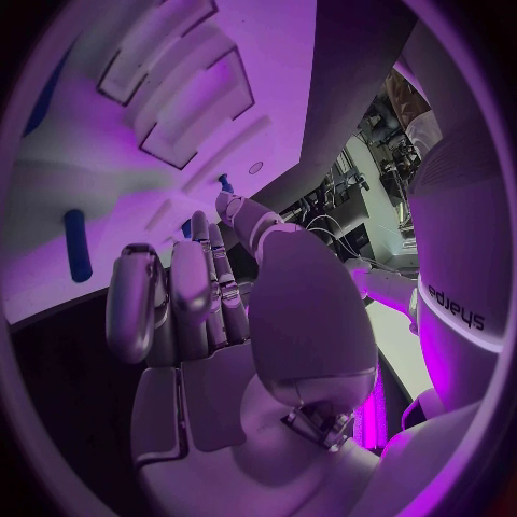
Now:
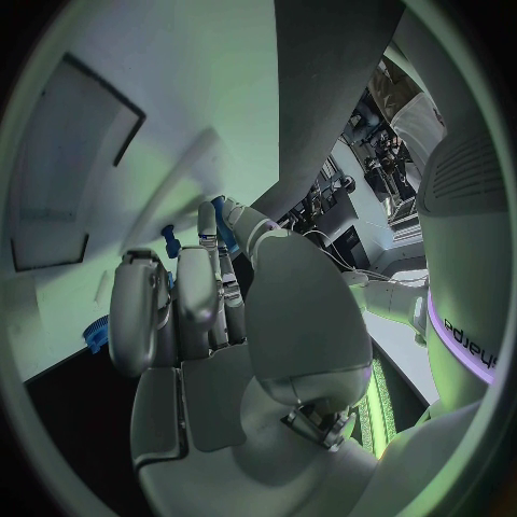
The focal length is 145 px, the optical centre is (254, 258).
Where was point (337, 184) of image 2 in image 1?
[351, 181]
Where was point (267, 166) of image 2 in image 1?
[292, 148]
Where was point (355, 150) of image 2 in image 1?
[373, 150]
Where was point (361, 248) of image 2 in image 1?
[370, 249]
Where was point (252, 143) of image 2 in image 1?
[285, 129]
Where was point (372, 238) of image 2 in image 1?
[381, 241]
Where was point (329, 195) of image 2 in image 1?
[342, 190]
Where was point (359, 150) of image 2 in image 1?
[376, 150]
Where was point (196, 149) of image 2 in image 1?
[255, 125]
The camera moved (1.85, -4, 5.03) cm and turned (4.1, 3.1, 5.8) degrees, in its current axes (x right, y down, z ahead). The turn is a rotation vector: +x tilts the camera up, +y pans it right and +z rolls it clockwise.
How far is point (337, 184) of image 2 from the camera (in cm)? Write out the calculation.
In image 1: (351, 181)
Lens distortion: too large to triangulate
Depth ≈ 135.9 cm
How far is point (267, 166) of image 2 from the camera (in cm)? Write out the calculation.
In image 1: (292, 148)
Lens distortion: too large to triangulate
Depth ≈ 15.5 cm
